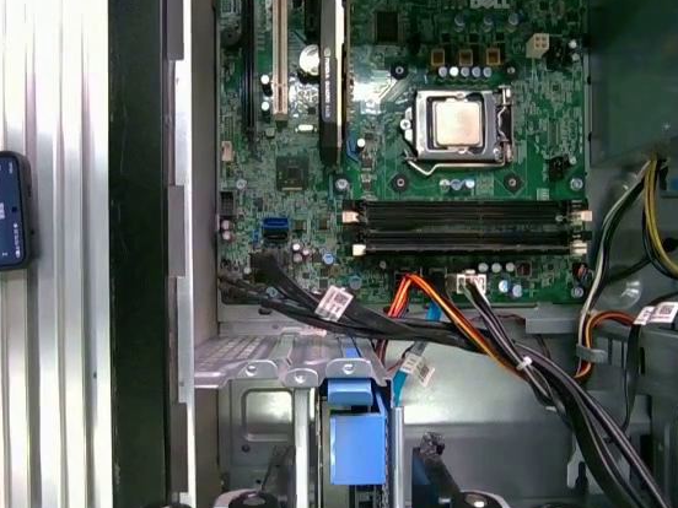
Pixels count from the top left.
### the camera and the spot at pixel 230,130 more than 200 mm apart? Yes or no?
Yes.

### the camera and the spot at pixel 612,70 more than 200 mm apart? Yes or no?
Yes.

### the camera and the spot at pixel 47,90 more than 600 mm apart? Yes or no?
No.

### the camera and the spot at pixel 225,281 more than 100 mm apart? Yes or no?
Yes.

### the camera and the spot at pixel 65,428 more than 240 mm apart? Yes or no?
Yes.

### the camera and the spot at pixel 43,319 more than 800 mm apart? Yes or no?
No.

